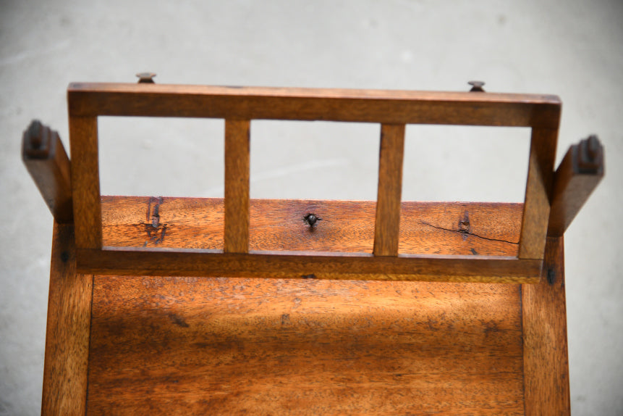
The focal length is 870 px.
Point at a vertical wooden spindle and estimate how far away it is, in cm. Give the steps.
Pixel: (236, 185)
Edge pixels: (236, 119), (236, 251)
Size in the image = 251 - 119 = 132 px
Physical size ≈ 14.0 cm
Depth = focal length * physical size / size in the image = 870 * 14.0 / 132 = 92.3 cm
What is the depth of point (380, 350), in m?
1.047
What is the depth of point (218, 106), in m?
0.916
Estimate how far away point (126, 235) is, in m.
1.065
